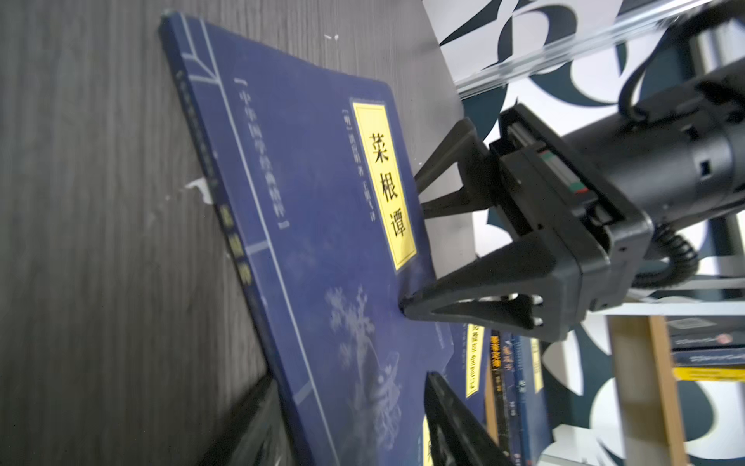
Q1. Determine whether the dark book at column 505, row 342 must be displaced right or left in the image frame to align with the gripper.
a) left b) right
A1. a

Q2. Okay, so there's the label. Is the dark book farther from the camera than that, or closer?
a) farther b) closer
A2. a

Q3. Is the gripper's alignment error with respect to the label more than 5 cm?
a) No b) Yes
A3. b

